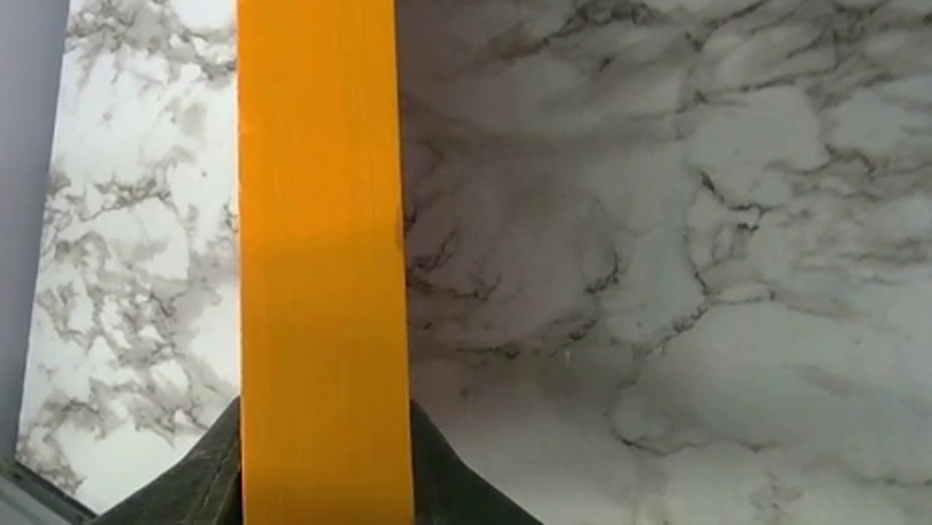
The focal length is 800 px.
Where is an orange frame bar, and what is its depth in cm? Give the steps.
Location: (323, 279)
Edge pixels: (243, 312), (405, 309)
Apparent size = √((405 − 243)² + (312 − 309)²) = 162 px
Actual size ≈ 1.9 cm
Depth = focal length × actual size ÷ apparent size = 800 × 1.9 ÷ 162 = 9.4 cm
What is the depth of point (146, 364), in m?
0.516
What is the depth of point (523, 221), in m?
0.323
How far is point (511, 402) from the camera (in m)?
0.323
